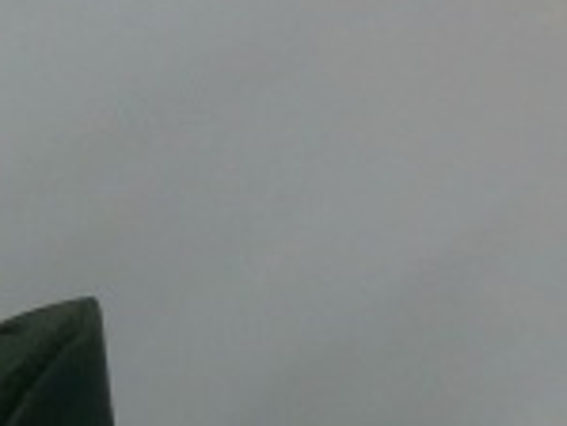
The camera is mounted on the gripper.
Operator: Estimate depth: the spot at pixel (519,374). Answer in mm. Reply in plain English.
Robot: The spot at pixel (519,374) sits 177mm from the camera.
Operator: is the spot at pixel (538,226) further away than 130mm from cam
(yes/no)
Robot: yes
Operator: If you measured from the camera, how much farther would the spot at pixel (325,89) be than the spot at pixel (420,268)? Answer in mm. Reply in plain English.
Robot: The distance from the camera to the spot at pixel (325,89) exceeds that to the spot at pixel (420,268) by 31mm.
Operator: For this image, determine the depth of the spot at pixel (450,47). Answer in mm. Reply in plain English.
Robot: From where the picture was taken, the spot at pixel (450,47) is about 236mm away.
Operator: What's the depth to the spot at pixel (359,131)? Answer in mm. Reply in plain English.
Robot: The camera sees the spot at pixel (359,131) at a depth of 217mm.
